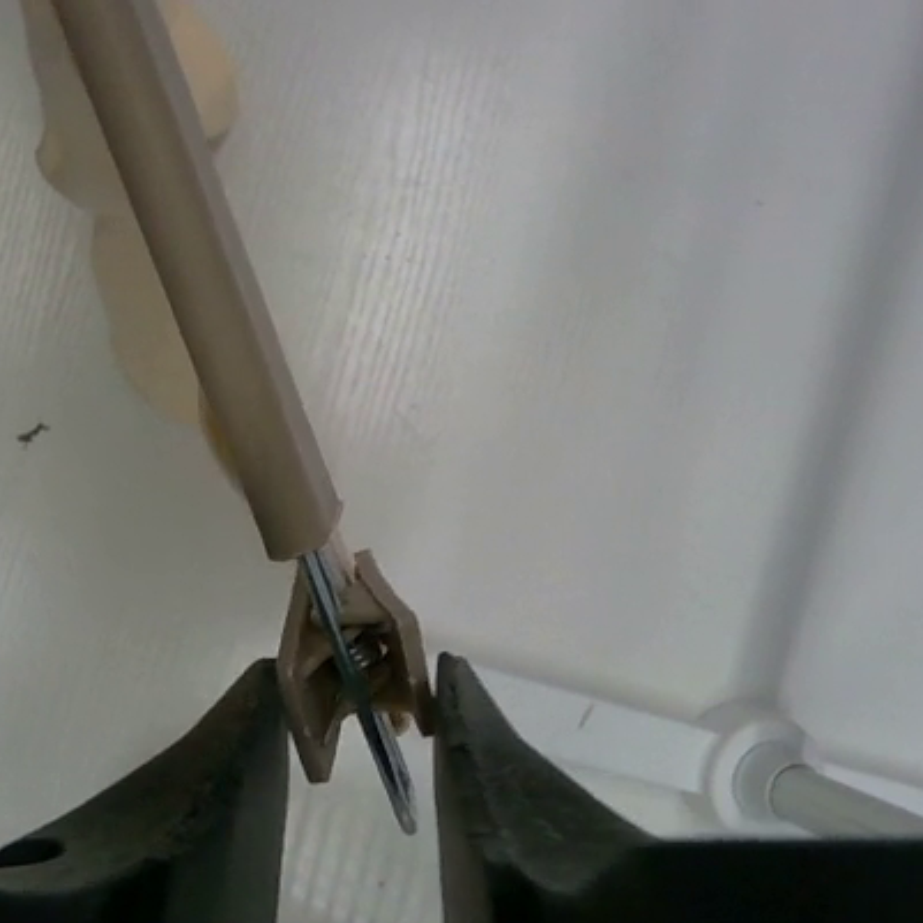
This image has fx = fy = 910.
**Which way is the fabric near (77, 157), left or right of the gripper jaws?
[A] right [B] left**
[B]

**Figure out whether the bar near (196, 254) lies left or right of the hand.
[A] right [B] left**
[B]

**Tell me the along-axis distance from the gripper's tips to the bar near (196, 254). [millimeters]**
25 mm

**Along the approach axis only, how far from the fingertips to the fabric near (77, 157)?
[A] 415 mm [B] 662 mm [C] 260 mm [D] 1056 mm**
[C]

